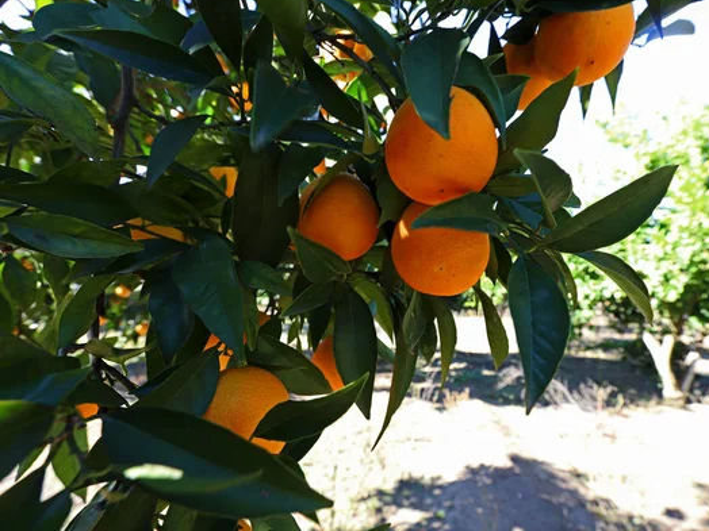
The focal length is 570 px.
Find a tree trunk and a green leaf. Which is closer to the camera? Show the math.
Tree trunk: at (665, 365), depth ≈ 467.3 cm
Green leaf: at (202, 464), depth ≈ 32.2 cm
Depths: 32.2 < 467.3
Answer: green leaf
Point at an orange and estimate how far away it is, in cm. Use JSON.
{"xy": [441, 156], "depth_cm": 41.7}
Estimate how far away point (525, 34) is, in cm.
56.2
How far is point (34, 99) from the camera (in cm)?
49.8
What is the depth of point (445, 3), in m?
0.522
